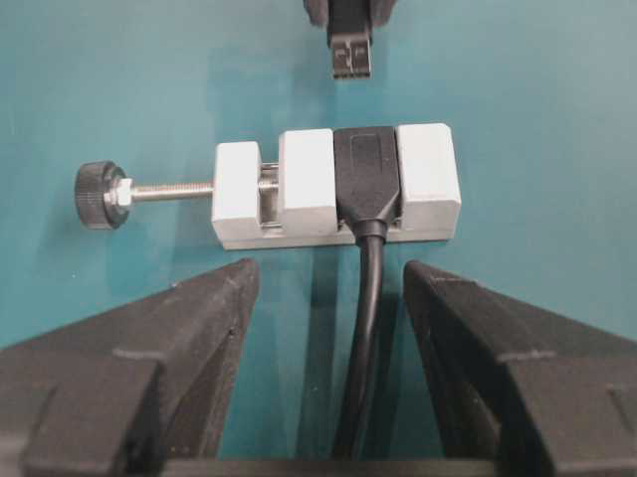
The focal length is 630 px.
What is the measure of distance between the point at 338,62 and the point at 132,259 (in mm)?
80

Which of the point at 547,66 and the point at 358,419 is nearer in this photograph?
the point at 358,419

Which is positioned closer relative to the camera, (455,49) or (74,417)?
(74,417)

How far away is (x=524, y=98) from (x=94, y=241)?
0.14 meters

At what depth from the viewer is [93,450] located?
0.06 meters

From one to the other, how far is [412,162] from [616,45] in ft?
0.31

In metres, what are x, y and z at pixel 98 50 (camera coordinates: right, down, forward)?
(-0.072, -0.064, 0.218)

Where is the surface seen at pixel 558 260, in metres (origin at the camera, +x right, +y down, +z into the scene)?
(0.068, 0.007, 0.170)

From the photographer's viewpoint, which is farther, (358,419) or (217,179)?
(217,179)

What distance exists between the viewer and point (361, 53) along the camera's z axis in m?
0.17

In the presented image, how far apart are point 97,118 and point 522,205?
134 millimetres

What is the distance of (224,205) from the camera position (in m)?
0.16

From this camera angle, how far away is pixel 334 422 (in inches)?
6.02

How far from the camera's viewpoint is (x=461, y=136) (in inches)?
7.54

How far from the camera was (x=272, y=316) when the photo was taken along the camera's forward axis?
16.7 cm

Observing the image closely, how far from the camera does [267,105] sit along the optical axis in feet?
0.66

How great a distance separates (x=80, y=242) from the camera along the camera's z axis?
18.2cm

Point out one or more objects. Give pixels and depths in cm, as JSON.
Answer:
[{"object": "female connector", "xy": [338, 183], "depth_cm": 16.0}]
